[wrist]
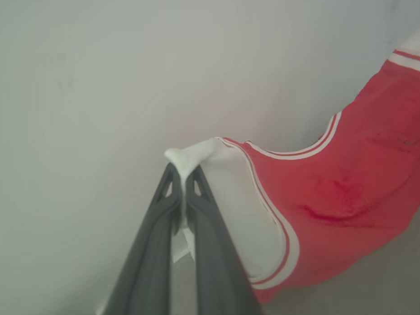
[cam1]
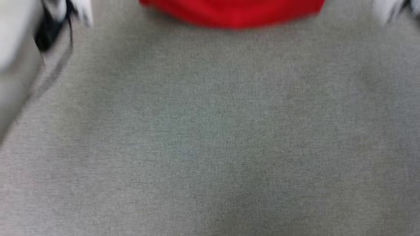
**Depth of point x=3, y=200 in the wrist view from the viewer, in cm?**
30.4

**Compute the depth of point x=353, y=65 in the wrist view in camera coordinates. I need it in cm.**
47.8

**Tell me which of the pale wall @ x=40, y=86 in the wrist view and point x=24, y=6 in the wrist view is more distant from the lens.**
pale wall @ x=40, y=86 in the wrist view

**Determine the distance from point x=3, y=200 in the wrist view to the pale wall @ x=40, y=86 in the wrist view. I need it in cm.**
18.9

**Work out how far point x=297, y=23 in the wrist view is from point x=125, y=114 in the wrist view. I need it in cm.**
32.2

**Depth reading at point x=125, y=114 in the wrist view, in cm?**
32.2

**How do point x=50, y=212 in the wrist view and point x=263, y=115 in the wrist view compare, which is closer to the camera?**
point x=50, y=212 in the wrist view

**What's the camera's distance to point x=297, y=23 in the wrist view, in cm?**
37.2

